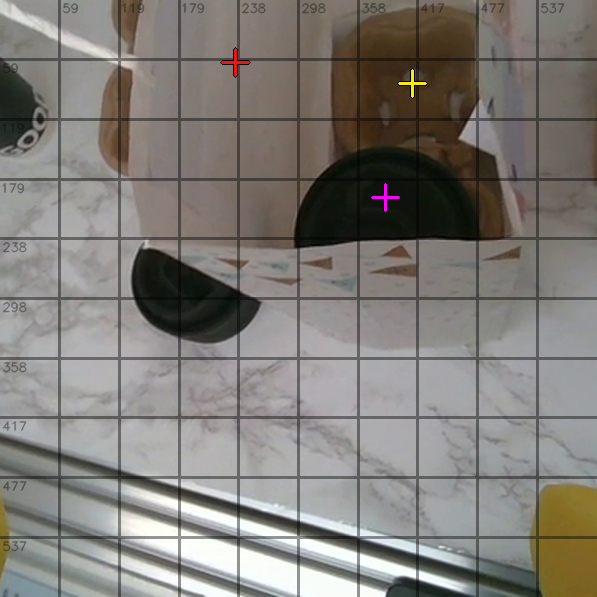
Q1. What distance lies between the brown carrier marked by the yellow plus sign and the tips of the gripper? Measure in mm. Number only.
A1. 413

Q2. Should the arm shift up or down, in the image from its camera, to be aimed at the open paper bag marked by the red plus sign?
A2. up

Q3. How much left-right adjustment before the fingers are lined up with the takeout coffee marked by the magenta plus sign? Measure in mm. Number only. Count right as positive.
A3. 53

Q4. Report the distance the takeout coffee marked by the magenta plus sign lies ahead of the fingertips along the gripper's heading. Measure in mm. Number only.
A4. 210

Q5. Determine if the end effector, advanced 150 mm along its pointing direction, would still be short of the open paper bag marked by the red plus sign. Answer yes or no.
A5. yes

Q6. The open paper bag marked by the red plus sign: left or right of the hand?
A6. left

